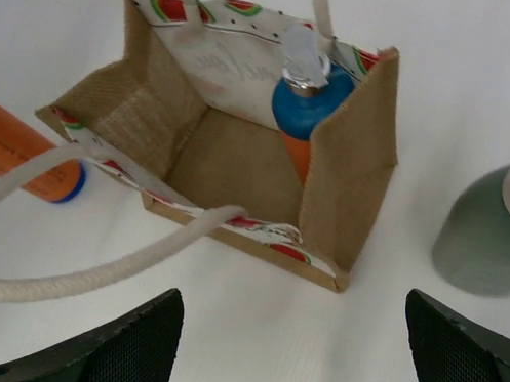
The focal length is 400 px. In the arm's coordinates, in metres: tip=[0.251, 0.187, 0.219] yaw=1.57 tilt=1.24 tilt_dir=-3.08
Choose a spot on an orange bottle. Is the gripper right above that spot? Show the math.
Orange bottle: at (5, 141)
Going straight down, the gripper lands at: (338, 347)
Error right in the picture ≈ -0.277 m
Error up in the picture ≈ 0.167 m
Picture right, in the arm's axes = (cos(yaw), sin(yaw)) = (cos(1.57), sin(1.57)) = (0.001, 1.000)
Picture up, in the arm's axes = (-sin(yaw), cos(yaw)) = (-1.000, 0.001)
Move = error right × picture right + error up × picture up = -0.277 × (0.001, 1.000) + 0.167 × (-1.000, 0.001) = (-0.167, -0.277) m
Goal = tip + move = (0.251, 0.187) + (-0.167, -0.277) = (0.084, -0.090) m
Length of the move = √((-0.167)² + (-0.277)²) = 0.323 m
Lined up (within 0.02 m)? 0.323 ≥ 0.02, so no
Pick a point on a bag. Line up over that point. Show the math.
Bag: at (183, 105)
Going straight down, the gripper lands at: (338, 347)
Error right in the picture ≈ -0.132 m
Error up in the picture ≈ 0.212 m
Picture right, in the arm's axes = (cos(yaw), sin(yaw)) = (cos(1.57), sin(1.57)) = (0.001, 1.000)
Picture up, in the arm's axes = (-sin(yaw), cos(yaw)) = (-1.000, 0.001)
Move = error right × picture right + error up × picture up = -0.132 × (0.001, 1.000) + 0.212 × (-1.000, 0.001) = (-0.212, -0.132) m
Goal = tip + move = (0.251, 0.187) + (-0.212, -0.132) = (0.039, 0.055) m
Length of the move = √((-0.212)² + (-0.132)²) = 0.250 m
Lined up to begin with (within 0.02 m)? 0.250 ≥ 0.02, so no
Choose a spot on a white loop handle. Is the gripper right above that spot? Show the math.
White loop handle: at (57, 287)
Going straight down, the gripper lands at: (338, 347)
Error right in the picture ≈ -0.099 m
Error up in the picture ≈ 0.006 m
Picture right, in the arm's axes = (cos(yaw), sin(yaw)) = (cos(1.57), sin(1.57)) = (0.001, 1.000)
Picture up, in the arm's axes = (-sin(yaw), cos(yaw)) = (-1.000, 0.001)
Move = error right × picture right + error up × picture up = -0.099 × (0.001, 1.000) + 0.006 × (-1.000, 0.001) = (-0.006, -0.099) m
Goal = tip + move = (0.251, 0.187) + (-0.006, -0.099) = (0.245, 0.088) m
Length of the move = √((-0.006)² + (-0.099)²) = 0.099 m
Lined up (within 0.02 m)? 0.099 ≥ 0.02, so no
